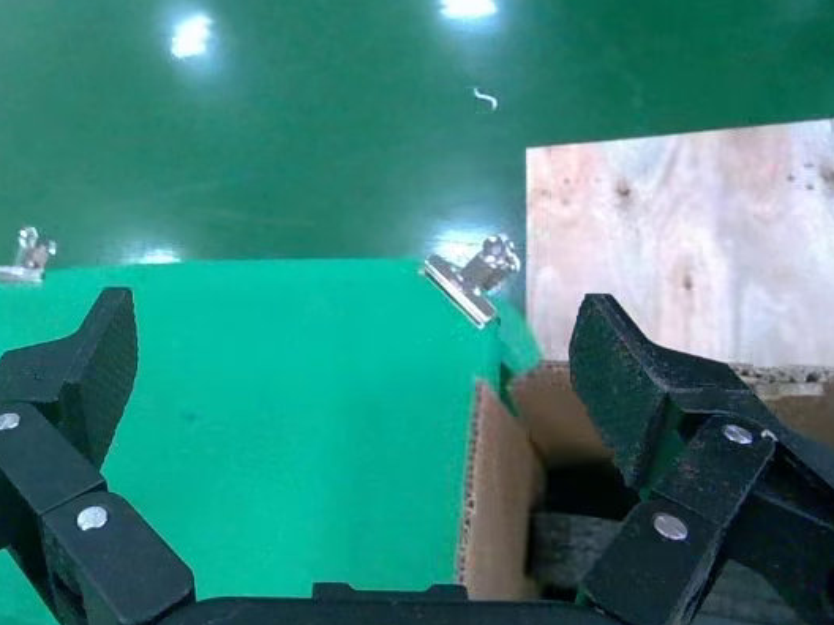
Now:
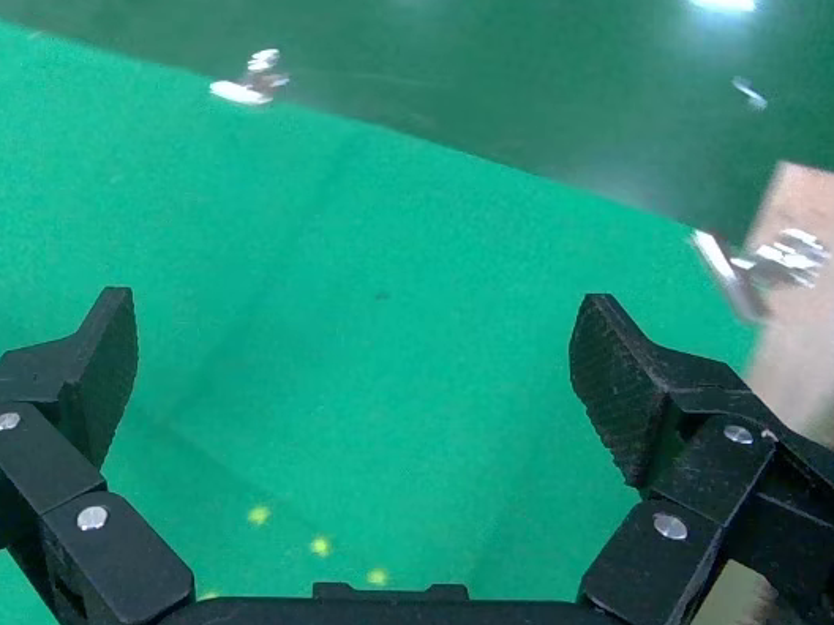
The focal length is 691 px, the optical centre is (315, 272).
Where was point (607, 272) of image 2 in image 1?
[364, 324]
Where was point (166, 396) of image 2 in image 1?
[32, 590]
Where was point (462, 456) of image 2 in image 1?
[302, 536]
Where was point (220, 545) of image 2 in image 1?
out of view
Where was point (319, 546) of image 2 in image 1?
out of view
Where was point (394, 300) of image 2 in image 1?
[203, 416]
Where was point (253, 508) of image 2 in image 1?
out of view
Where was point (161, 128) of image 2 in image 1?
out of view
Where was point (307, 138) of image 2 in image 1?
[86, 296]
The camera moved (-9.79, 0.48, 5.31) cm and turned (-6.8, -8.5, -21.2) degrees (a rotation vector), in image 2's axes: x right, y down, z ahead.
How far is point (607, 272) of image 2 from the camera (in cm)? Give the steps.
Same point in image 1: (364, 324)
Lens distortion: small
Without the rotation = (364, 324) rotated by (6.8, 8.5, 21.2) degrees = (459, 277)
Shift in x = 459 - 607 = -148 px
Pixels from centre = 459 - 315 = 144 px
Depth = (focal length * move right - pixels from centre * move ahead) / shift = (691 * (-9.79) - 144 * 5.31) / (-148) = (-6764.89 - 764.64) / (-148) = -7529.53 / (-148) = 50.9 cm
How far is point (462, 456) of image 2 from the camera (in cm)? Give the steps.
Same point in image 1: (302, 536)
Lens distortion: small
Without the rotation = (302, 536) rotated by (6.8, 8.5, 21.2) degrees = (325, 444)
Shift in x = 325 - 462 = -137 px
Pixels from centre = 325 - 315 = 10 px
Depth = (focal length * move right - pixels from centre * move ahead) / shift = (691 * (-9.79) - 10 * 5.31) / (-137) = (-6764.89 - 53.1) / (-137) = -6817.99 / (-137) = 49.8 cm
